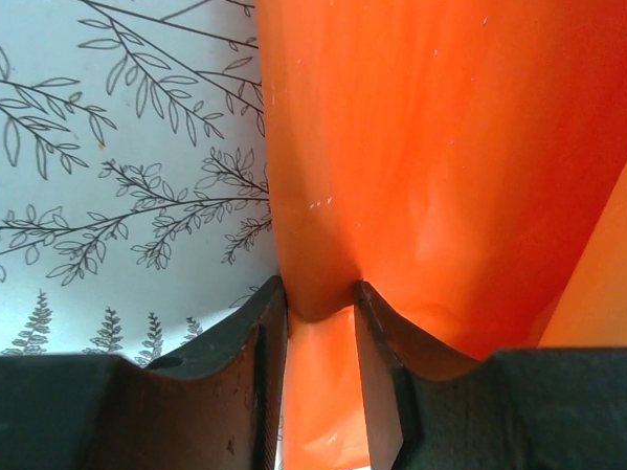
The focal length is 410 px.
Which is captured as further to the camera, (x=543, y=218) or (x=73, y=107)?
(x=543, y=218)

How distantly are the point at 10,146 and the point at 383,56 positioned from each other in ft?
0.344

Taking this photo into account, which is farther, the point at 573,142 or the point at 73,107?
the point at 573,142

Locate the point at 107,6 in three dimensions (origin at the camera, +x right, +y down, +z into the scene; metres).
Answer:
(-0.046, -0.051, 0.090)

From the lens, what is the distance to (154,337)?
13.1 cm

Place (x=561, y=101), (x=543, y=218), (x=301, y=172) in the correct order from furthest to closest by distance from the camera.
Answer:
(x=543, y=218)
(x=561, y=101)
(x=301, y=172)

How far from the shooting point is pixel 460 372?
6.7cm

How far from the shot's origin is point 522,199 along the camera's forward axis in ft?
0.597

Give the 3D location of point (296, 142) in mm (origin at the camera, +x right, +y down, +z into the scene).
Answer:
(-5, -29, 127)

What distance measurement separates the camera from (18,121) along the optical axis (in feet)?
0.295

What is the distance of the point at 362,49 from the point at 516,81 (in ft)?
0.233

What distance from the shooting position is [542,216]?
0.190 meters

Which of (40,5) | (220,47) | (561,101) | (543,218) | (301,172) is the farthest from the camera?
(543,218)

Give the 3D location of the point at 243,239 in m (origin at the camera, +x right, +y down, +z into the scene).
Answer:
(-0.023, 0.001, 0.135)

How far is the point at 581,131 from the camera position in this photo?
17.9 cm

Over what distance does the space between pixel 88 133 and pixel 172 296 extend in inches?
2.14

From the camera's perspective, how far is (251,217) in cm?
13.3

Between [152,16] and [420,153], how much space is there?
0.327 ft

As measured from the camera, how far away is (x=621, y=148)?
18.9cm

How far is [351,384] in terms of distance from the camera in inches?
7.21

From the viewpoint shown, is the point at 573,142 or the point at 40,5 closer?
the point at 40,5

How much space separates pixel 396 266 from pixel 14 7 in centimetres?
14.2

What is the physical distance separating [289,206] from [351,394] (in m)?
0.099
